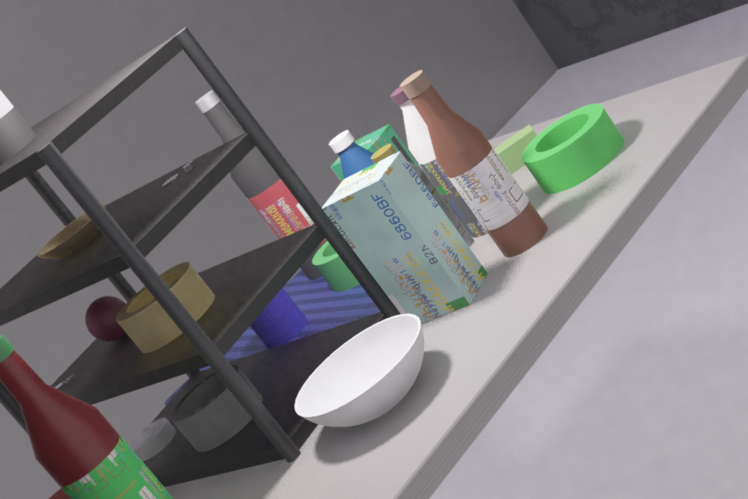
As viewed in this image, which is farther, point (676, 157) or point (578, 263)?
point (676, 157)

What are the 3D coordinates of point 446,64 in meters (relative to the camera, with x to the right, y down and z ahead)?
(0.273, -0.693, 5.111)

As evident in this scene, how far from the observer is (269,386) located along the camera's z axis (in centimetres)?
164.1

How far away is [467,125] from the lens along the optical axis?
4.944 ft

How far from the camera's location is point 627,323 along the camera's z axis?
318.7 cm

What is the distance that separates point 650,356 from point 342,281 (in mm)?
1346

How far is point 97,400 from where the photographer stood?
5.186ft

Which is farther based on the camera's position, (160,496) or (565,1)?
(565,1)

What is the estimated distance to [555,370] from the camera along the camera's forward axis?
3.215m

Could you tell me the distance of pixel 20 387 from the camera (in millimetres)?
1312

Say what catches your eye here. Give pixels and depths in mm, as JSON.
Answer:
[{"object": "ball", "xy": [104, 318], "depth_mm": 1675}]

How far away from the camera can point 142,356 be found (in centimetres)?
156.4

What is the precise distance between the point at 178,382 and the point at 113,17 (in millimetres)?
1187

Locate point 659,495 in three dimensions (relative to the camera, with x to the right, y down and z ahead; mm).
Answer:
(528, 454, 2520)

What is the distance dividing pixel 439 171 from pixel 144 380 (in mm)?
415

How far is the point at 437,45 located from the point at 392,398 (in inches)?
151.34

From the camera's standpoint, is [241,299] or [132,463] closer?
[132,463]

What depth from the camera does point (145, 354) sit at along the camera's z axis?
1.564m
